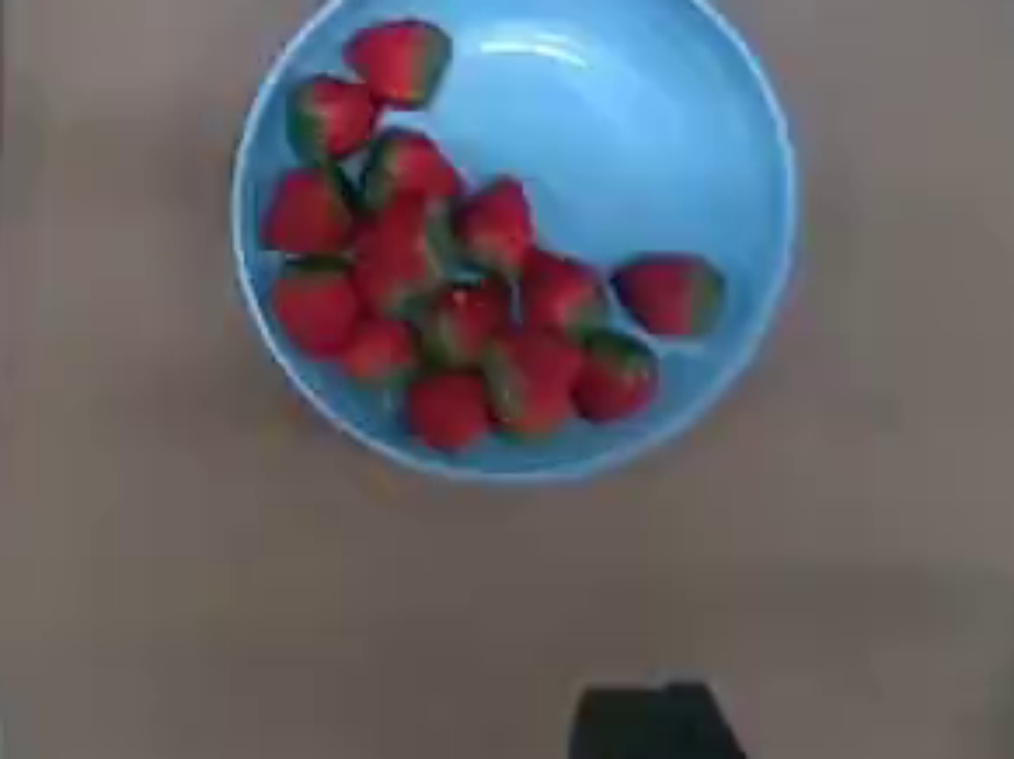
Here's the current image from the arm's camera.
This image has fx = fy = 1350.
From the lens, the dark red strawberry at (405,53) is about 45.5 cm away.
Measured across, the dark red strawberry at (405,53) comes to 3.1 cm.
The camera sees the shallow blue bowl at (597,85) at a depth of 48.2 cm.
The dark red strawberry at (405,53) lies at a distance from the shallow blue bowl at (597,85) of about 7.4 cm.
